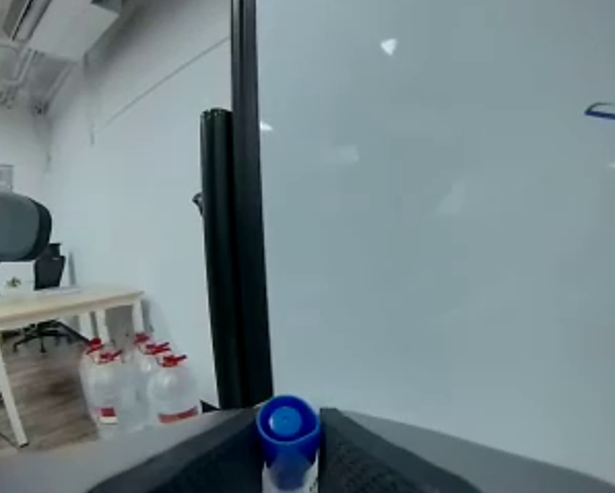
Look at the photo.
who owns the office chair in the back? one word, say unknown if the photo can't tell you Unknown
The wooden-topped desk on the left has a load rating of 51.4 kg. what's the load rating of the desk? The desk is rated for 51.4 kg.
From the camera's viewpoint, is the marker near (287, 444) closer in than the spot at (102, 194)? yes
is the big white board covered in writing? No, it's mostly blank.
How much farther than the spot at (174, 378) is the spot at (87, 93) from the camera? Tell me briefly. The gap is 3.4 feet.
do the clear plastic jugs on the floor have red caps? Yes, red caps.
